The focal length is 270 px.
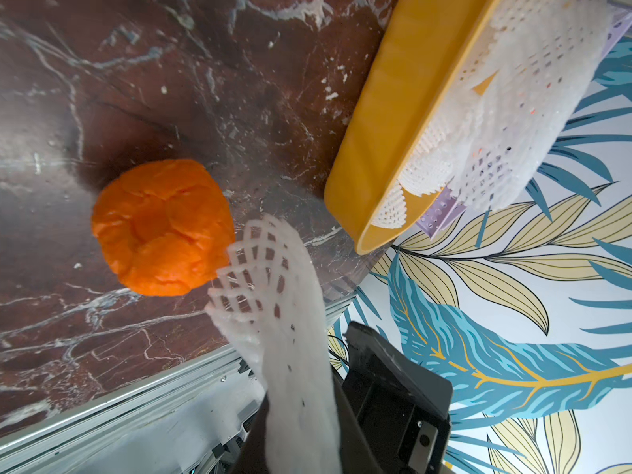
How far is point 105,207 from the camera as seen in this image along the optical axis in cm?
10.1

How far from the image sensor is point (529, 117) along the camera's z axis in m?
0.184

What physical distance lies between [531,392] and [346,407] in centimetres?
70.4

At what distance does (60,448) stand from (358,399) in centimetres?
28.4

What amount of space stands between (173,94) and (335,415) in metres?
0.140

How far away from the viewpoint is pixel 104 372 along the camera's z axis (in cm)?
21.6

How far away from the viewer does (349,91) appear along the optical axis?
0.206 m

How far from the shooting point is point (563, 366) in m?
0.546

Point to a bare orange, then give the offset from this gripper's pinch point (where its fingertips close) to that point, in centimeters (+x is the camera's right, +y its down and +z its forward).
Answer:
(162, 227), offset (-5.5, -5.4, 0.4)

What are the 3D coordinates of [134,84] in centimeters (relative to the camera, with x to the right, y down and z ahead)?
(-7.8, -6.1, 11.0)

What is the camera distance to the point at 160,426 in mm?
362

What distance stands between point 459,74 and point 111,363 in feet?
1.108

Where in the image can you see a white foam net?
[278,312]

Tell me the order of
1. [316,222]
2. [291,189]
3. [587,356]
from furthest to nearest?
[587,356] → [316,222] → [291,189]

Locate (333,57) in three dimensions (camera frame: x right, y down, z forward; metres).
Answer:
(0.011, -0.111, 0.175)

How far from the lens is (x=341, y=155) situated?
23.6 cm

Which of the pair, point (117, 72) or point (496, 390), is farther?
point (496, 390)

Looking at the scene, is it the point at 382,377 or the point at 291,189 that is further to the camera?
the point at 291,189

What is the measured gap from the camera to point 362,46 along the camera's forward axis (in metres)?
0.186
